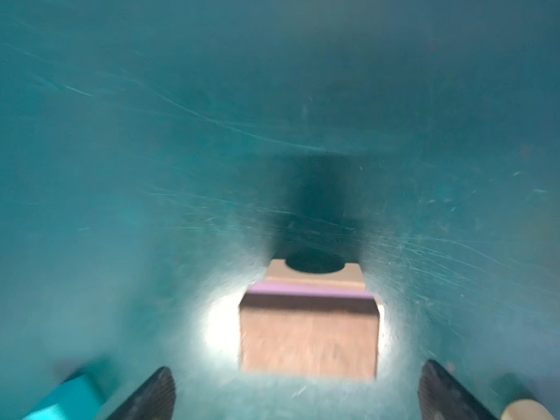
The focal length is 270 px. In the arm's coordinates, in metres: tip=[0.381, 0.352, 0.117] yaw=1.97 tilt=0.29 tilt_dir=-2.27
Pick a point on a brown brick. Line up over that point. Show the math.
Brown brick: pixel (308, 337)
Where the gripper would land: (292, 340)
Offset right in the picture ≈ 0.007 m
Offset up in the picture ≈ 0.003 m
Picture right, in the arm's axes = (cos(yaw), sin(yaw)) = (cos(1.97), sin(1.97)) = (-0.389, 0.921)
Picture up, in the arm's axes = (-sin(yaw), cos(yaw)) = (-0.921, -0.389)
Move = offset right * picture right + offset up * picture up = 0.007 * (-0.389, 0.921) + 0.003 * (-0.921, -0.389) = (-0.005, 0.005) m
Goal = tip + move = (0.381, 0.352) + (-0.005, 0.005) = (0.376, 0.357) m
Length of the move = sqrt((-0.005)^2 + 0.005^2) = 0.007 m
Lined up already (within 0.02 m)? 0.007 < 0.02, so yes
